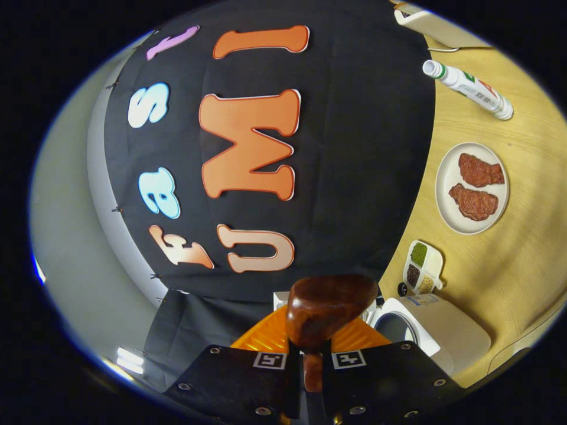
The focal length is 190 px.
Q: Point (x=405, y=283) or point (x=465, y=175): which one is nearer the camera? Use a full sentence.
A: Comparing how far point (x=405, y=283) and point (x=465, y=175) are from the camera, the nearer is point (x=465, y=175).
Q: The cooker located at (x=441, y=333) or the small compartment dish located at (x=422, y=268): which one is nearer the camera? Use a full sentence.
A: Comparing how far the cooker located at (x=441, y=333) and the small compartment dish located at (x=422, y=268) are from the camera, the nearer is the cooker.
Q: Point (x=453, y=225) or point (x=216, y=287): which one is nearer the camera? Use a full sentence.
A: Comparing how far point (x=453, y=225) and point (x=216, y=287) are from the camera, the nearer is point (x=453, y=225).
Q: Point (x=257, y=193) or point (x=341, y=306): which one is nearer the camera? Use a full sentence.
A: Comparing how far point (x=257, y=193) and point (x=341, y=306) are from the camera, the nearer is point (x=341, y=306).
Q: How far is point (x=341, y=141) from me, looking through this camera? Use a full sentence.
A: The estimated depth of point (x=341, y=141) from the camera is 49.1 centimeters.
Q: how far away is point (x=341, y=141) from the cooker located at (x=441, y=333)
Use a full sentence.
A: The Euclidean distance from the cooker located at (x=441, y=333) to point (x=341, y=141) measures 56.4 centimeters.
